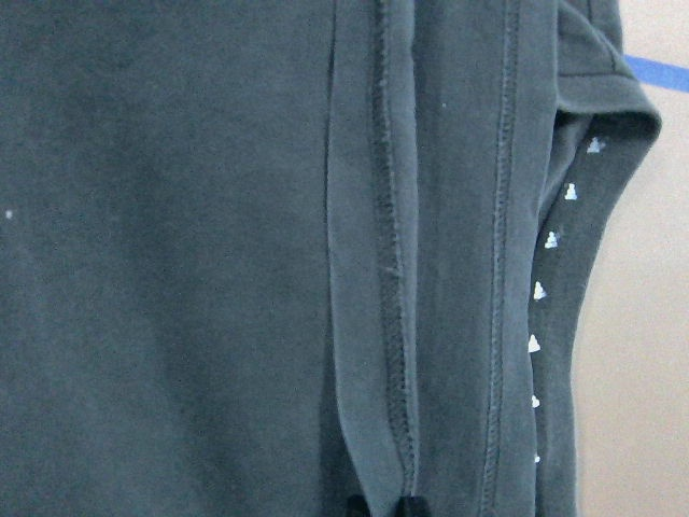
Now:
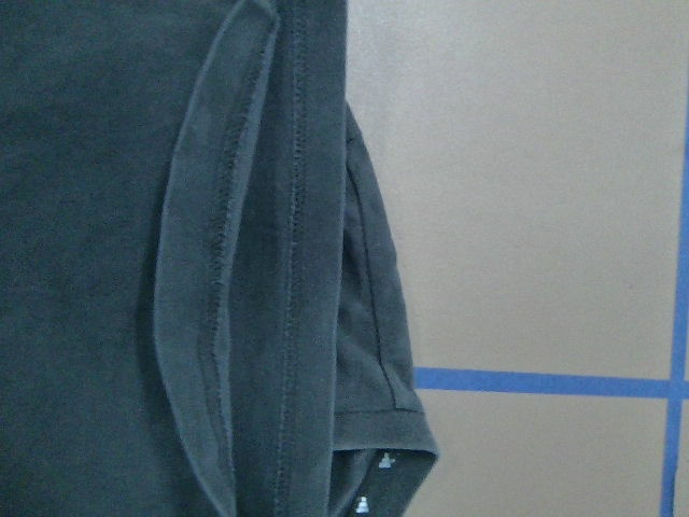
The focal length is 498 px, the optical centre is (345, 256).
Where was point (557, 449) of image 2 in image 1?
out of view
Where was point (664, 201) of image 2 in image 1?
out of view
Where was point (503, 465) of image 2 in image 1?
out of view
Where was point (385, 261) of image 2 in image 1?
out of view
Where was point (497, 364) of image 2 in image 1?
out of view
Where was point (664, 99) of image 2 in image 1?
out of view
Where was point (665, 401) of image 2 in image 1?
out of view
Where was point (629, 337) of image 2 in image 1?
out of view
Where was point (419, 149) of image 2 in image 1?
out of view
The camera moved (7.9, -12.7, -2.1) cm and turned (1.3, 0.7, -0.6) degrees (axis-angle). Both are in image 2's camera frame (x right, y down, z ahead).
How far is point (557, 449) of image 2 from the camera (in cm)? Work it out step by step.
Same point in image 1: out of view, so can't triangulate
Depth by eye ≈ 24.3 cm
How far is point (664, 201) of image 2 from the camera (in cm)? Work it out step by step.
Same point in image 1: out of view, so can't triangulate
Depth by eye ≈ 26.5 cm
